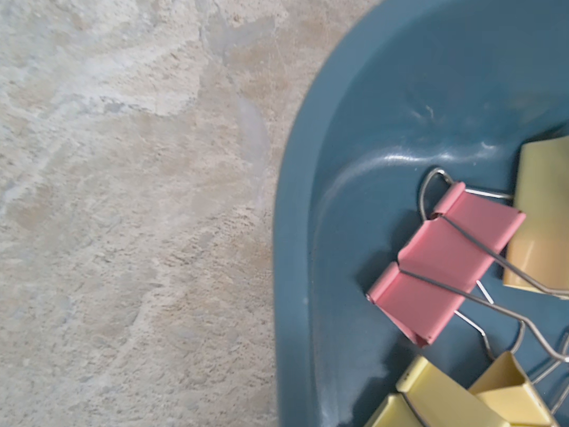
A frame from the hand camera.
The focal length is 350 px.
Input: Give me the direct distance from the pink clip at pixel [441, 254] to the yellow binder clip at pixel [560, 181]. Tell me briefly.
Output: Estimated: 4.7 cm.
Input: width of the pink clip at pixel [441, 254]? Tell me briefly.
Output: Maybe 2.5 cm.
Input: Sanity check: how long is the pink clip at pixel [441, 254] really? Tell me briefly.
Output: Approximately 5.1 cm.
